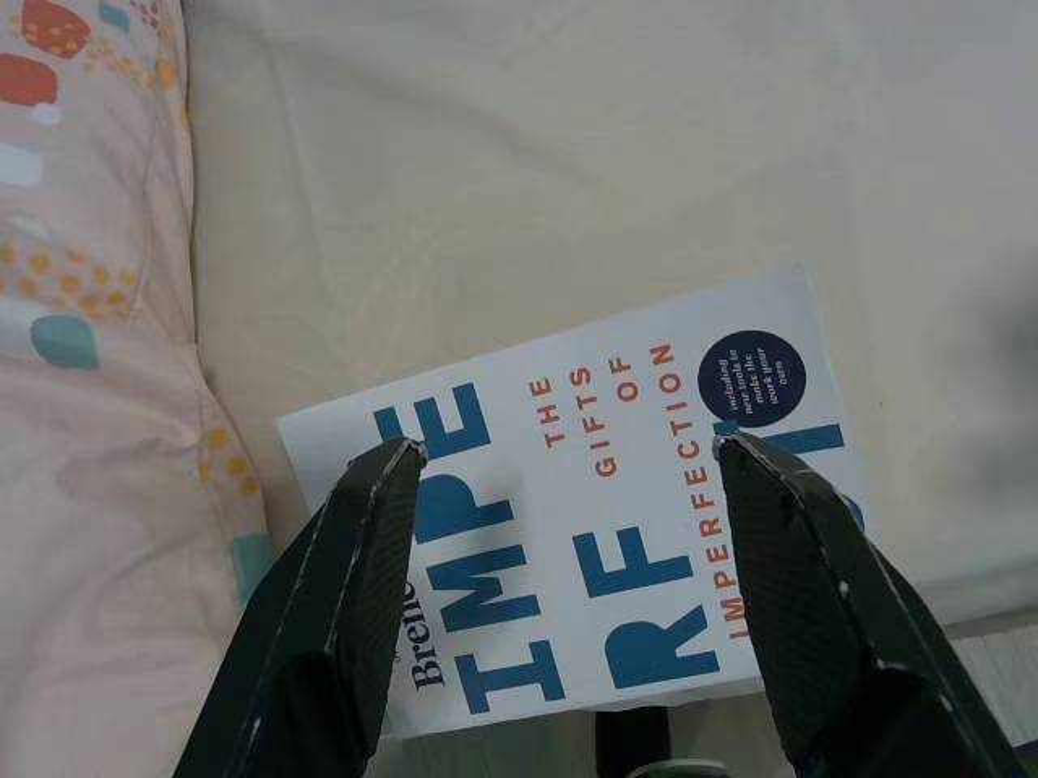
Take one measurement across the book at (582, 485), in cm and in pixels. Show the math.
Actual size ≈ 14.0 cm
Opposite edges: (539, 340), (645, 697)
Apparent size = √((645 − 539)² + (697 − 340)²) = 372 px
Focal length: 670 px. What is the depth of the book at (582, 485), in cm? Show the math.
Distance from the camera = focal length × actual size ÷ apparent size = 670 × 14.0 ÷ 372 = 25.2 cm
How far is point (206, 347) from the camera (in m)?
0.325
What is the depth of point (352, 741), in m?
0.077
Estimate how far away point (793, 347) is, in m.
0.223
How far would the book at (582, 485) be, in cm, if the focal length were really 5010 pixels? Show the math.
Distance from the camera = focal length × actual size ÷ apparent size = 5010 × 14.0 ÷ 372 = 188.5 cm
